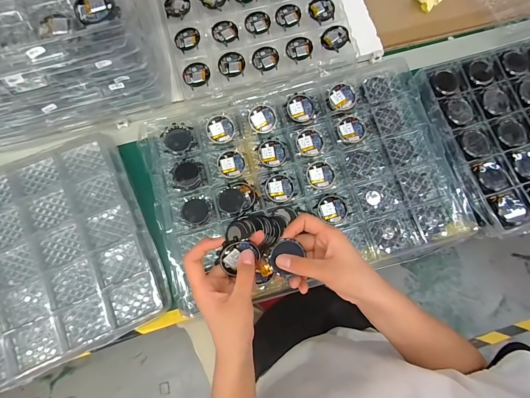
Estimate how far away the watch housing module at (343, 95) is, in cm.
49.0
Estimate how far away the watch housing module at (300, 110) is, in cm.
48.8
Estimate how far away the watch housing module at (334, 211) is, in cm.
45.8
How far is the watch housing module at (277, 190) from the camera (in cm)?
46.9
